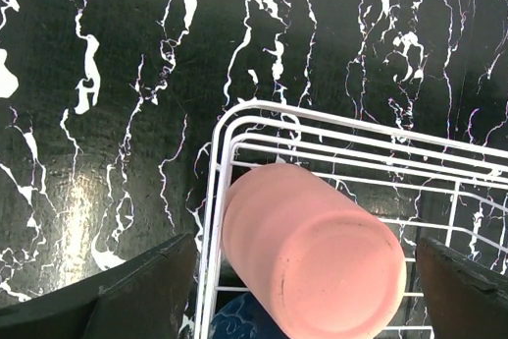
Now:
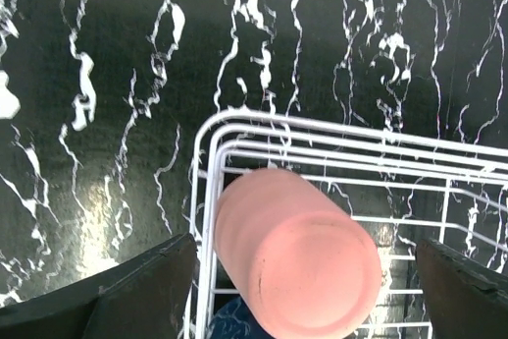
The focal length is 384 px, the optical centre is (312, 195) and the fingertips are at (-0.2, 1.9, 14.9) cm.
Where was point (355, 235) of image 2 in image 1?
[382, 236]
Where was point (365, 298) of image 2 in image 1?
[388, 302]
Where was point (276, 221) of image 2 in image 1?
[300, 219]
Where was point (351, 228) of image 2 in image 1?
[379, 229]
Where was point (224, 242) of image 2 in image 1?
[234, 238]
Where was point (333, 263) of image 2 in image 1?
[359, 265]
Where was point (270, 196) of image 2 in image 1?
[287, 192]
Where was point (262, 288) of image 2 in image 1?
[285, 289]
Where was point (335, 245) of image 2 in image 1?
[361, 247]
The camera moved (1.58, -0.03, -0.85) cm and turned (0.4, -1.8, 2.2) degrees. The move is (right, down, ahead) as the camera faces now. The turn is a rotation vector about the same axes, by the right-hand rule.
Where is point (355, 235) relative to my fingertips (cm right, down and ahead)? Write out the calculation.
Same point in image 1: (382, 236)
Lens distortion: small
With the camera's turn undone = (382, 236) rotated by (-0.4, 1.8, -2.2) degrees = (396, 236)
Disparity in x = 396 - 355 = 41 px
Pixels from centre = 396 - 312 = 84 px
Depth = (focal length · move right - pixels from centre · move ahead) / disparity = (384 · 1.58 - 84 · (-0.85)) / 41 = (606.72 - (-71.4)) / 41 = 678.12 / 41 = 16.5 cm
Right of the camera = (x - centre x) · depth / focal length = (355 - 312) · 16.5 / 384 = 1.8 cm
Down from the camera = (y - centre y) · depth / focal length = (235 - 195) · 16.5 / 384 = 1.7 cm
From the fingertips = (right, down, depth) - fingertips = (1.8, 1.7, 16.5) - (-0.2, 1.9, 14.9) = (2.0, -0.2, 1.6) cm
Would closing now pinch that exact spot? maybe
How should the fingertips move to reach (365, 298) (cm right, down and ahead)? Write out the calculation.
Same point in image 1: (388, 302)
Lens distortion: small
With the camera's turn undone = (388, 302) rotated by (-0.4, 1.8, -2.2) degrees = (405, 302)
Disparity in x = 405 - 365 = 40 px
Pixels from centre = 405 - 312 = 93 px
Depth = (focal length · move right - pixels from centre · move ahead) / disparity = (384 · 1.58 - 93 · (-0.85)) / 40 = (606.72 - (-79.05)) / 40 = 685.77 / 40 = 17.1 cm
Right of the camera = (x - centre x) · depth / focal length = (365 - 312) · 17.1 / 384 = 2.4 cm
Down from the camera = (y - centre y) · depth / focal length = (298 - 195) · 17.1 / 384 = 4.6 cm
From the fingertips = (right, down, depth) - fingertips = (2.4, 4.6, 17.1) - (-0.2, 1.9, 14.9) = (2.6, 2.7, 2.2) cm
Would closing now pinch that exact spot? no
